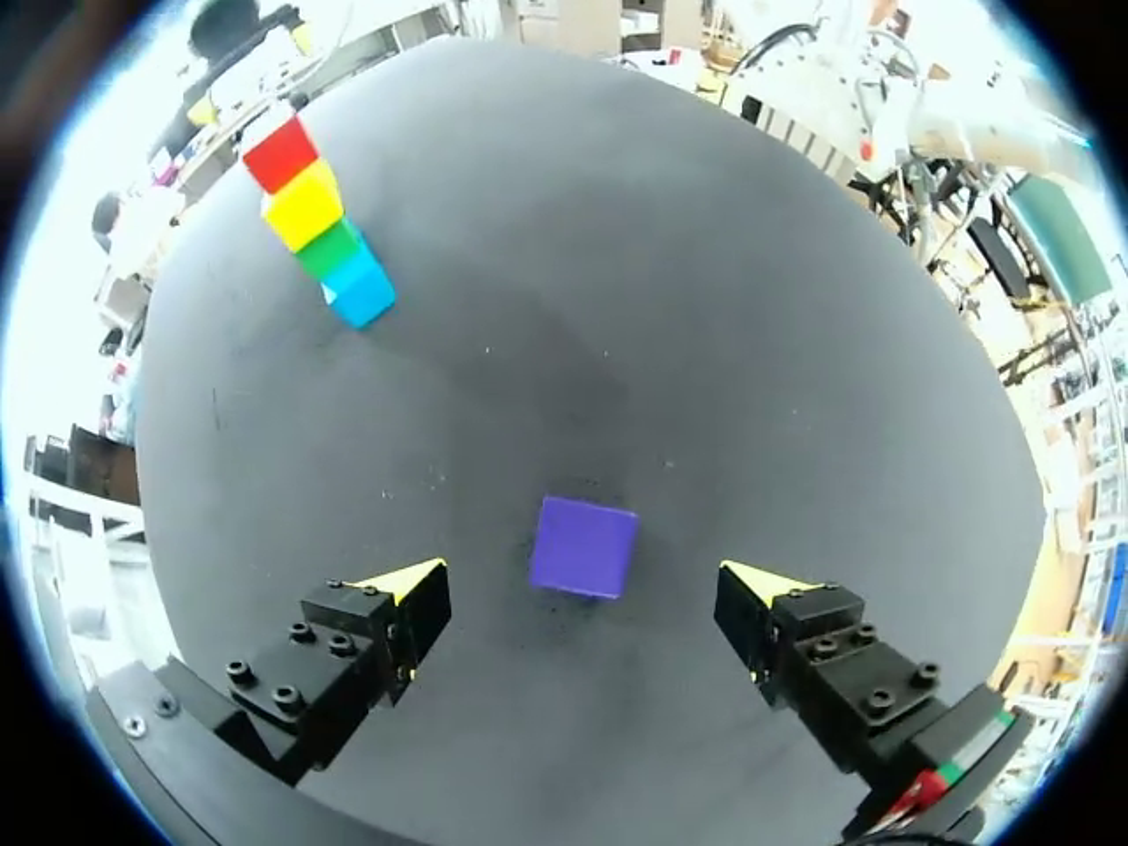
The physical width of the plain purple cube at pixel column 582, row 554 comes out to 0.03 metres.
The distance from the camera to the plain purple cube at pixel column 582, row 554 is 0.11 metres.
